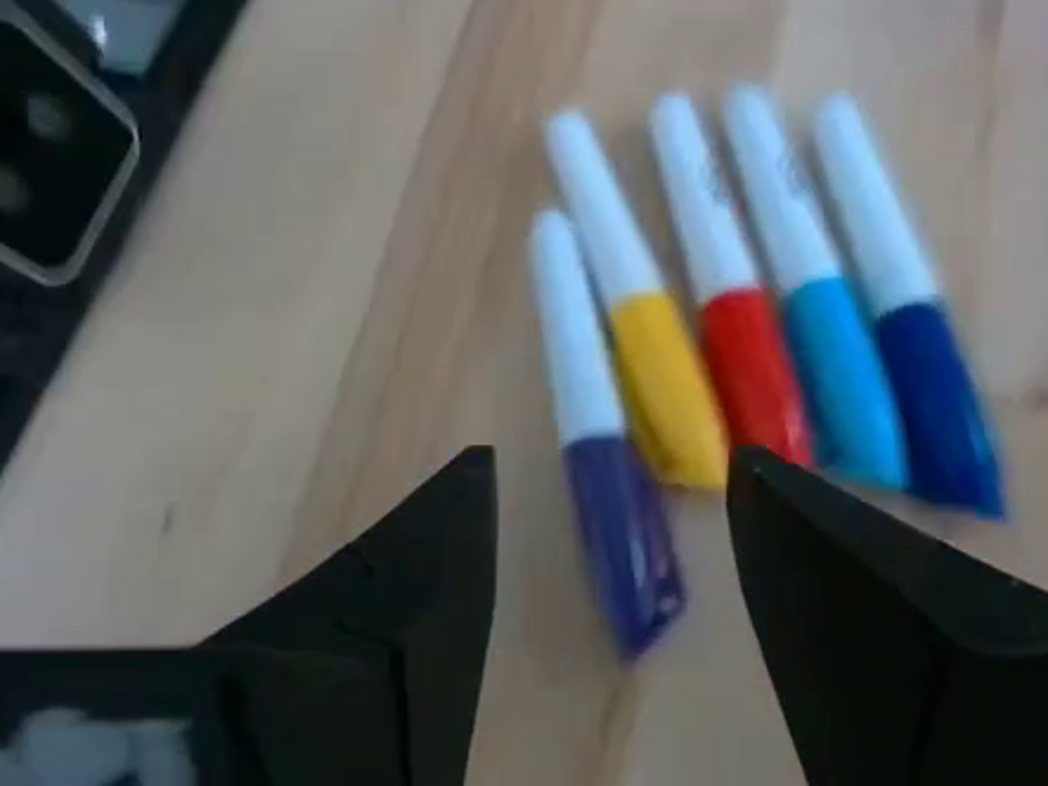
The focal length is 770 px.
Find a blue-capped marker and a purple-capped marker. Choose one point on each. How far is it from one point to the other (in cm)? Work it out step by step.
Blue-capped marker: pixel (949, 451), depth ≈ 12.7 cm
Purple-capped marker: pixel (623, 526), depth ≈ 12.9 cm
Difference across the image ≈ 5.5 cm
Depth difference = 12.9 − 12.7 = 0.2 cm
Total distance = √(difference across the image² + depth difference²) = √(5.5² + 0.2²) = 5.5 cm
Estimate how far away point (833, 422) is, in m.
0.132
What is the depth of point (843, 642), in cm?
7.5
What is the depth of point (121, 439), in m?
0.163
